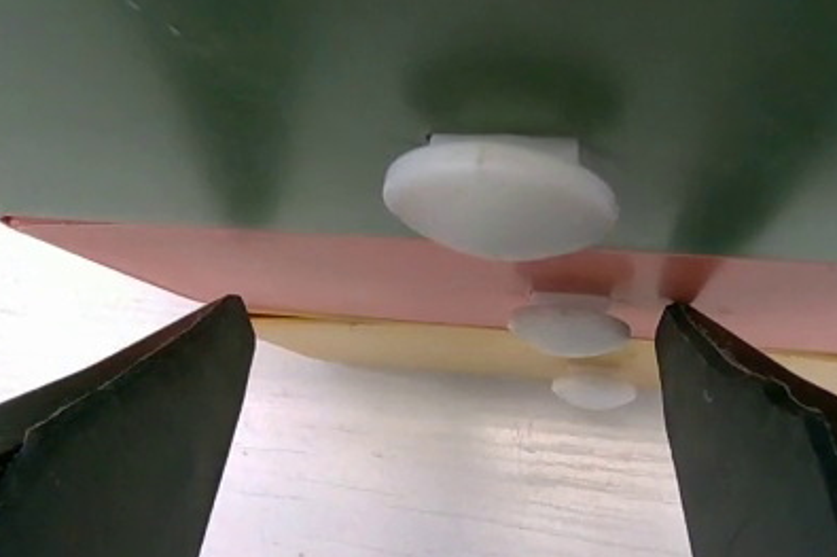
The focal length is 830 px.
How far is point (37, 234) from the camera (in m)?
0.139
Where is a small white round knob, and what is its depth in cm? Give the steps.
Location: (501, 198)
Opposite edges: (384, 195), (615, 202)
Size in the image = sqrt((615 - 384)^2 + (202 - 195)^2) = 231 px
Physical size: about 2.2 cm
Distance from the camera = focal length * physical size / size in the image = 830 * 2.2 / 231 = 7.9 cm
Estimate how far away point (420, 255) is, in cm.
13.2
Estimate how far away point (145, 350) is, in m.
0.115
